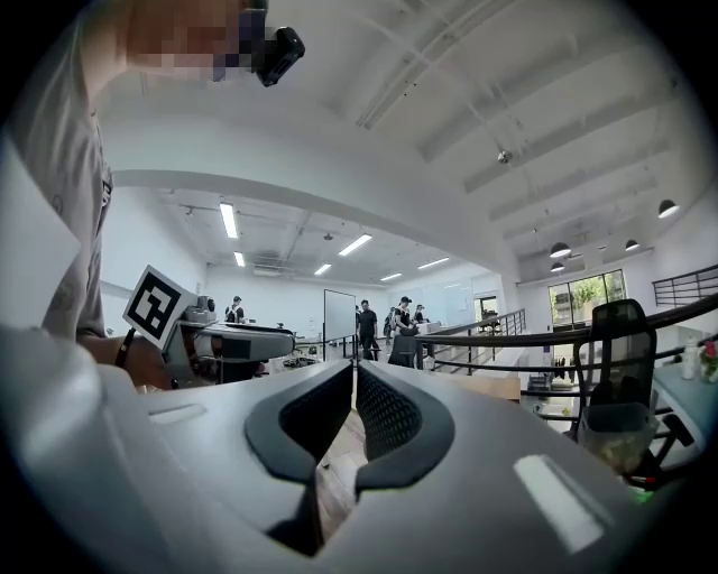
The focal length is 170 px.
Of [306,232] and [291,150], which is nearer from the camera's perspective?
[291,150]

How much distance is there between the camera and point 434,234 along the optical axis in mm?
2061

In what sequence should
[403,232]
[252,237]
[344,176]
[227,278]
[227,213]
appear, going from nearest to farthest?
[344,176]
[403,232]
[227,213]
[252,237]
[227,278]

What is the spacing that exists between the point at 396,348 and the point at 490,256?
309.7cm

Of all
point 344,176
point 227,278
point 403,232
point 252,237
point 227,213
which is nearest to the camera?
point 344,176

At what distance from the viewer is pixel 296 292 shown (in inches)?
250.60

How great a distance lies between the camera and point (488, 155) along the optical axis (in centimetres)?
222.6

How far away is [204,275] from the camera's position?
490.3 cm

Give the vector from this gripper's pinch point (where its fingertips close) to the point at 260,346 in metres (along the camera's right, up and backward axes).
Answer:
(-0.101, -0.018, -0.057)

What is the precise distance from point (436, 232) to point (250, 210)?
12.243 ft

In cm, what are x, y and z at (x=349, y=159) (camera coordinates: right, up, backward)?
(-10.0, 125.4, -151.5)

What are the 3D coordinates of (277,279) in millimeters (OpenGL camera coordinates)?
(-3135, 96, -6151)

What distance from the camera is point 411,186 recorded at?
78.62 inches

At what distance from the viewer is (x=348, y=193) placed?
4.667 ft

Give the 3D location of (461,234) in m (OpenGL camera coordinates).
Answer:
(1.739, 0.805, -2.576)

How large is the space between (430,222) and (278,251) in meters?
5.09

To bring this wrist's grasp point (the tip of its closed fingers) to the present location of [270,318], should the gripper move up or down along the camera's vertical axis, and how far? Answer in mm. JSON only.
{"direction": "down", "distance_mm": 1310}

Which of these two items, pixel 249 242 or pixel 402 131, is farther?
pixel 249 242

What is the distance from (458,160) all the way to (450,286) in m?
4.18

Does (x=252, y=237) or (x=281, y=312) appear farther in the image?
(x=281, y=312)

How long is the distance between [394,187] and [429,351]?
1831 mm

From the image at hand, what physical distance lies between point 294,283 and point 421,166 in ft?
18.71

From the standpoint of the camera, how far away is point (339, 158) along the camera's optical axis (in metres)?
1.45

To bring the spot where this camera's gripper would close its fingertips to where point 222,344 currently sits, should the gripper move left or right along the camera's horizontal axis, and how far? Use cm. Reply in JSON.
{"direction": "left", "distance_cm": 13.6}

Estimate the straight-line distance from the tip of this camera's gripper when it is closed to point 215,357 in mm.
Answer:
150

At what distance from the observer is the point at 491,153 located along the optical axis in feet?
7.10

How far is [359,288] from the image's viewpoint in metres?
6.20
